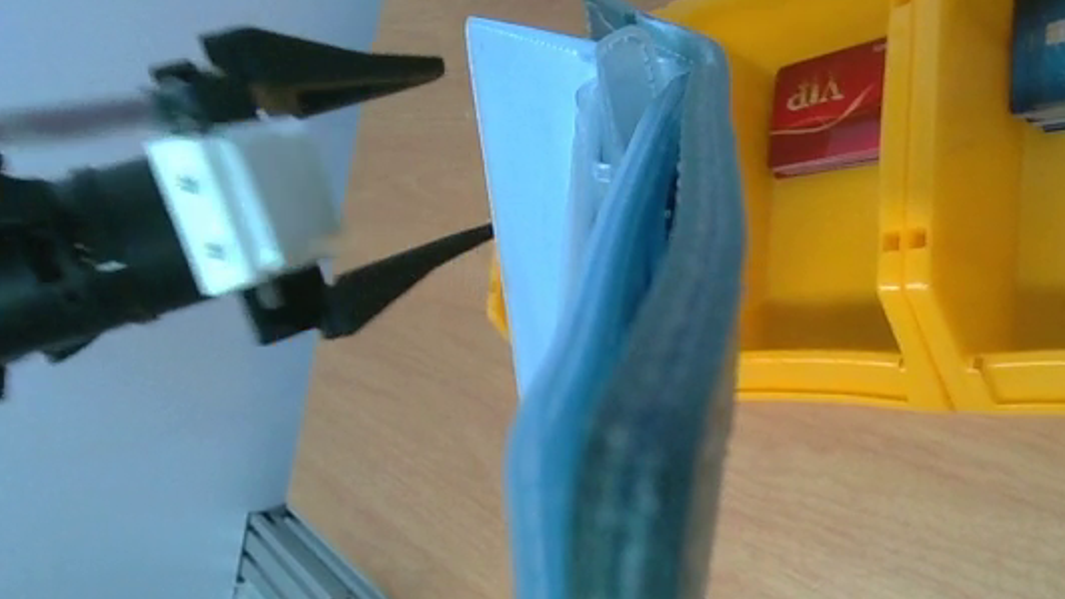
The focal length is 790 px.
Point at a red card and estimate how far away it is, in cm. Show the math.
Location: (825, 113)
Edges: (823, 170), (830, 54)
Size in pixels = sqrt((830 - 823)^2 + (170 - 54)^2) = 116 px
Physical size ≈ 5.5 cm
Distance = focal length * physical size / size in pixels = 790 * 5.5 / 116 = 37.5 cm
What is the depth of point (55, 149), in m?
0.661
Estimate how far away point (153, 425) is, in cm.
75.8
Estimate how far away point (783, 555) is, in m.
0.376
